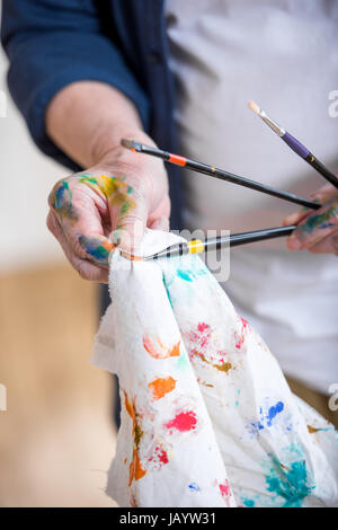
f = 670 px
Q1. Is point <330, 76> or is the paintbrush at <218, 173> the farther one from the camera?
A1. point <330, 76>

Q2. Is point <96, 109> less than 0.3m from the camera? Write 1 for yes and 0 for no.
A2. 0

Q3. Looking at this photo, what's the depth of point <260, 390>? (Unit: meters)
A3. 0.551

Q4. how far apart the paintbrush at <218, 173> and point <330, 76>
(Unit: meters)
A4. 0.189

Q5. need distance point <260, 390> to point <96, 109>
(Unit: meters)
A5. 0.349

